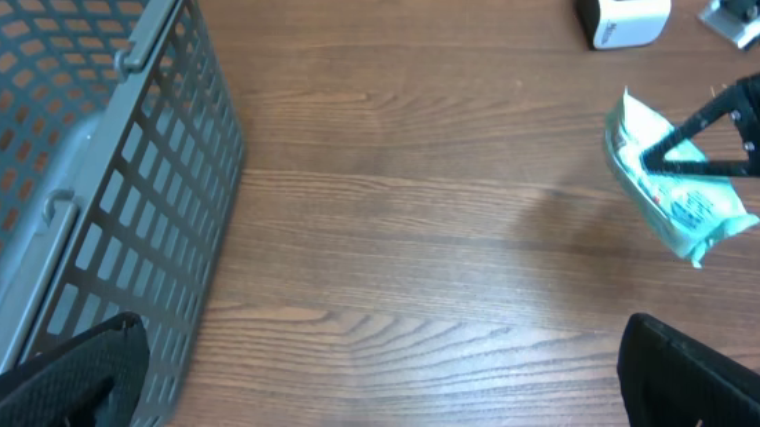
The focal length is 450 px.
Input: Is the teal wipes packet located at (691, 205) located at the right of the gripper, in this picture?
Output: Yep
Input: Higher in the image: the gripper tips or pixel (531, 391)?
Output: The gripper tips
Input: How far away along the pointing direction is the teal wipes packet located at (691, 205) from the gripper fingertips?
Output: ~8.0 inches
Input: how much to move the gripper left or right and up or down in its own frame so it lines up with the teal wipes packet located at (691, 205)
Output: 8.8 inches to the right, 3.2 inches down
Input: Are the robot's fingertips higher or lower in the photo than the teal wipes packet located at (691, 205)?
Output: Lower
